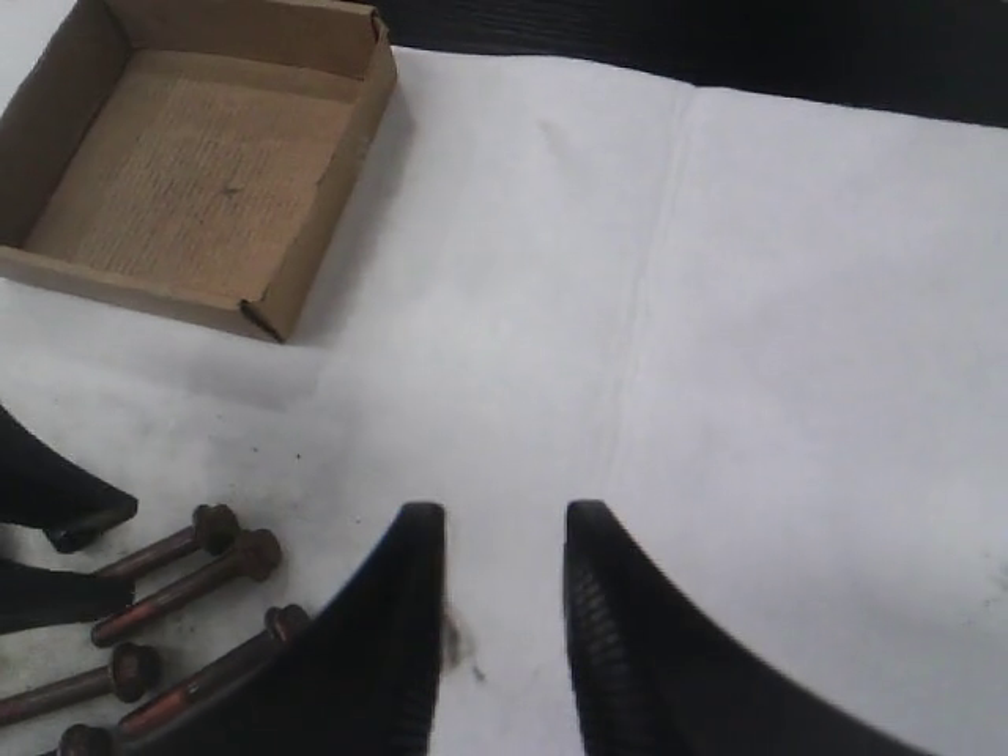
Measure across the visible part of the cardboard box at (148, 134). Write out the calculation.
Physical size ≈ 16.4 cm
Endpoints: (10, 102), (354, 182)
Size in pixels = √((354 - 10)² + (182 - 102)²) = 353 px
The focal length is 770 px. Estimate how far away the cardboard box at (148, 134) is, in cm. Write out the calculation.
Distance from the camera = focal length × physical size / size in pixels = 770 × 16.4 / 353 = 35.8 cm
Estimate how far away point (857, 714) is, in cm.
25.7
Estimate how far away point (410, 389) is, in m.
0.320
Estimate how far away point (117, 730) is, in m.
0.280
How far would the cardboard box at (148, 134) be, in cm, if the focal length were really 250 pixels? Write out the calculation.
Distance from the camera = focal length × physical size / size in pixels = 250 × 16.4 / 353 = 11.6 cm
